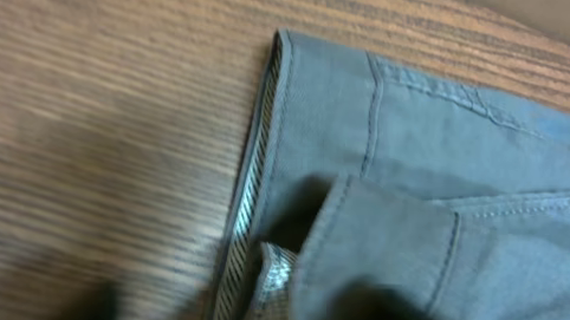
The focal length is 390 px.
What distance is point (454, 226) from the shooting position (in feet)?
0.47

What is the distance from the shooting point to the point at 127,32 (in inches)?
5.71

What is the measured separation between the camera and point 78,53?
137 millimetres

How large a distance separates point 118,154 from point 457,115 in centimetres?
13.6

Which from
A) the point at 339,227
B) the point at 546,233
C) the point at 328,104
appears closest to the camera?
the point at 339,227

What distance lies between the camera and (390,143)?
152mm

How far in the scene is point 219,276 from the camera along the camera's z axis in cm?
13.6

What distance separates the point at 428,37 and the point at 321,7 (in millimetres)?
56

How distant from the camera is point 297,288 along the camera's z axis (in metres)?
0.11

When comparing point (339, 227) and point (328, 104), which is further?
point (328, 104)

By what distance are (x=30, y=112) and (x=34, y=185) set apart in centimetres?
2.6

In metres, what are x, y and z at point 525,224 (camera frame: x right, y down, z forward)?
(0.099, 0.027, 0.166)

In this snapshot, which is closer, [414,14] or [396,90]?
[396,90]

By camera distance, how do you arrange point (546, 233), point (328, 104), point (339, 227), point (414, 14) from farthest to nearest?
point (414, 14)
point (546, 233)
point (328, 104)
point (339, 227)

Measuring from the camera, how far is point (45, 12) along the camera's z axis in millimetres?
137

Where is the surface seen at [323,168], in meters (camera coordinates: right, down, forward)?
(0.014, 0.003, 0.143)

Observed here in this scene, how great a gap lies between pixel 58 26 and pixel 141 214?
0.255ft

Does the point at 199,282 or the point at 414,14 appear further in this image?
the point at 414,14

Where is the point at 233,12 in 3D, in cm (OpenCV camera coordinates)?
(-2.2, -6.2, 16.1)

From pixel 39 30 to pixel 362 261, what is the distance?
0.463 ft

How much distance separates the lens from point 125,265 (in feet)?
0.42

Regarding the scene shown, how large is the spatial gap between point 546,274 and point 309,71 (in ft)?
0.41

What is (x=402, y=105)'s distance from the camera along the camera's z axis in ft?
0.51
